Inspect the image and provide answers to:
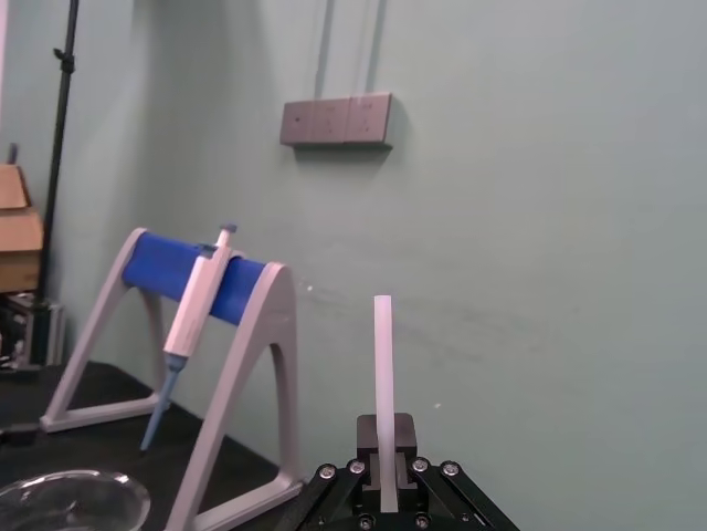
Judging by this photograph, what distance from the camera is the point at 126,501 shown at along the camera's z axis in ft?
0.935

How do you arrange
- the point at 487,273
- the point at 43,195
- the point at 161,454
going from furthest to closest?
1. the point at 43,195
2. the point at 487,273
3. the point at 161,454

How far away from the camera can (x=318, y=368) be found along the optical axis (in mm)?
867

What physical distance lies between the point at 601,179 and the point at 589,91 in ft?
0.419

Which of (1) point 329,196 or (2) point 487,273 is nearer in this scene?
(2) point 487,273

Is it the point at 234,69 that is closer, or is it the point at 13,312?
the point at 234,69

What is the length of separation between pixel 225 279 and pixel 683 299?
0.550 metres

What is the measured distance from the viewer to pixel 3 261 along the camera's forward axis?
1.517m

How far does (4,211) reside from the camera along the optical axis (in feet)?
4.905

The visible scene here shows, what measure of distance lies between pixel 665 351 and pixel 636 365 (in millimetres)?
38

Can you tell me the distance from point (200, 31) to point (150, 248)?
844mm

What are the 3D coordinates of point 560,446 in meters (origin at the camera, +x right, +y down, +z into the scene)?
(0.286, 0.245, 0.610)

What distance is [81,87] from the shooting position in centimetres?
153.3

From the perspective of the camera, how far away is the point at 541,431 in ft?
2.050

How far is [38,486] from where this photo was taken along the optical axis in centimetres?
27.9

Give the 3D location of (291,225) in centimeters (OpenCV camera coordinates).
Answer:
(-14.2, -10.0, 92.2)

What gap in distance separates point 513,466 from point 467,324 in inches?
8.63

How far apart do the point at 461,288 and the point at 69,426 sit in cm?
58.6

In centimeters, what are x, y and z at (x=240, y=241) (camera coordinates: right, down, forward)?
(-27.4, -7.2, 101.4)

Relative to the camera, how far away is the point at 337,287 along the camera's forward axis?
84.6cm

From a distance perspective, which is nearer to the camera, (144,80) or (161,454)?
(161,454)

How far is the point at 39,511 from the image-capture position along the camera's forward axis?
275mm

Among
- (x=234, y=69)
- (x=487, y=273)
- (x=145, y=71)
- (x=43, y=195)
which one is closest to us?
(x=487, y=273)
